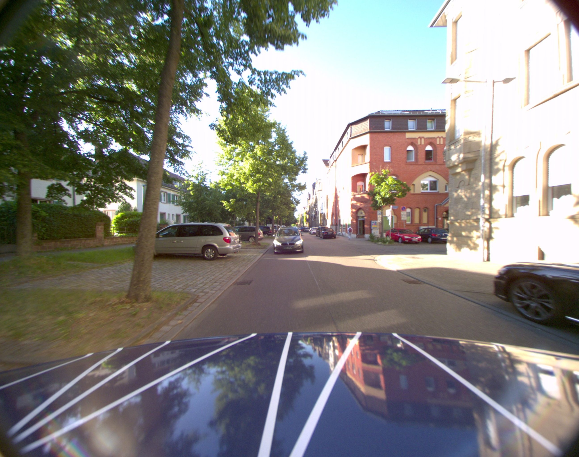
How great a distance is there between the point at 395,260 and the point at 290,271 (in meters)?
5.68

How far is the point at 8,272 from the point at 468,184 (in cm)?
1674

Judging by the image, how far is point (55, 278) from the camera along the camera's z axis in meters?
6.17

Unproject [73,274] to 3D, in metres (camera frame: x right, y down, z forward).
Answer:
(-7.13, 1.42, 6.67)

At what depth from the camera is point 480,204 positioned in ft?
27.5

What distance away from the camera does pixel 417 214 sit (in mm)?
24980

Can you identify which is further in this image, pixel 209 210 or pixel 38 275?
pixel 209 210

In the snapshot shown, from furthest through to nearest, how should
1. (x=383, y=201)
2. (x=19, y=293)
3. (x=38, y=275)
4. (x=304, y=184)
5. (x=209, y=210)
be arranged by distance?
(x=304, y=184) → (x=383, y=201) → (x=209, y=210) → (x=38, y=275) → (x=19, y=293)

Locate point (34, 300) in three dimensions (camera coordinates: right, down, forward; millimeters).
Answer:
(-5342, 1457, 4231)

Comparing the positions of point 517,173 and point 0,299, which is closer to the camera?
point 0,299

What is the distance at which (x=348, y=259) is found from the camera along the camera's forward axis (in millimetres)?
10866

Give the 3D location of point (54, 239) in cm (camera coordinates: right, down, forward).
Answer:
(-1212, 43, 1042)

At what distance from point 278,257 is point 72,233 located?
37.9ft

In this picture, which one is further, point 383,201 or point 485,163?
point 383,201

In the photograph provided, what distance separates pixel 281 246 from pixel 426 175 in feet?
75.3

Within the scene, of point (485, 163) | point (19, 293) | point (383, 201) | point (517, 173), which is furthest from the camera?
point (383, 201)

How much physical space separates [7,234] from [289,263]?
42.1ft

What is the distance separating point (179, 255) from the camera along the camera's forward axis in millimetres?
9319

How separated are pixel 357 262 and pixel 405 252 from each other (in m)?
5.55

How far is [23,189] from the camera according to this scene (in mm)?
4890

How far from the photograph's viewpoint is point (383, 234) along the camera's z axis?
82.2 ft

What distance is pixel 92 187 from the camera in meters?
8.49

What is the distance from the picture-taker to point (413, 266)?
8707mm
